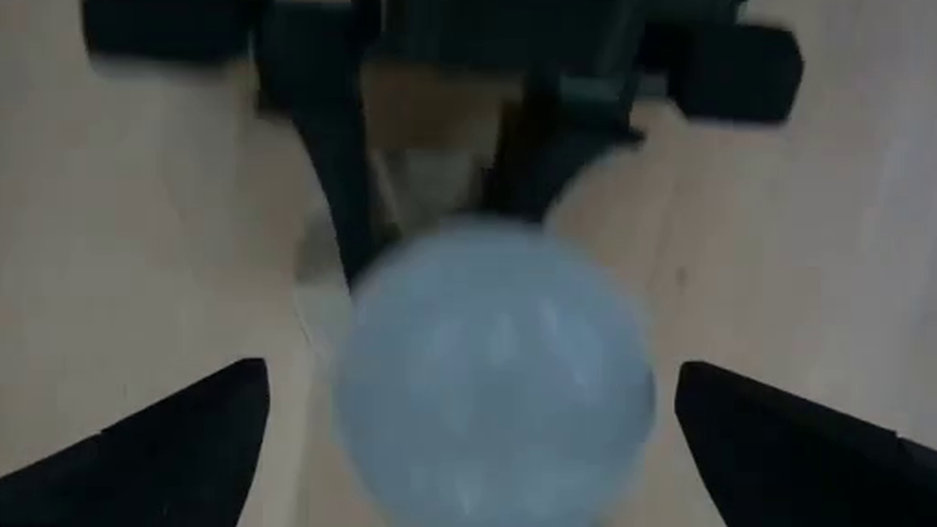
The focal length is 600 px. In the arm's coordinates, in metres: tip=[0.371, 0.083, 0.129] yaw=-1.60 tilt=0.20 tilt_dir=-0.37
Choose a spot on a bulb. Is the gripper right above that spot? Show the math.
Bulb: at (493, 401)
Spot straight below the gripper: (470, 376)
Error right in the picture ≈ 0.004 m
Error up in the picture ≈ -0.005 m
Picture right, in the arm's axes = (cos(yaw), sin(yaw)) = (cos(-1.60), sin(-1.60)) = (-0.029, -1.000)
Picture up, in the arm's axes = (-sin(yaw), cos(yaw)) = (1.000, -0.029)
Move = error right × picture right + error up × picture up = 0.004 × (-0.029, -1.000) + (-0.005) × (1.000, -0.029) = (-0.005, -0.004) m
New position = tip + move = (0.371, 0.083) + (-0.005, -0.004) = (0.366, 0.079) m
Length of the move = √((-0.005)² + (-0.004)²) = 0.006 m
Lined up (within 0.02 m)? 0.006 < 0.02, so yes
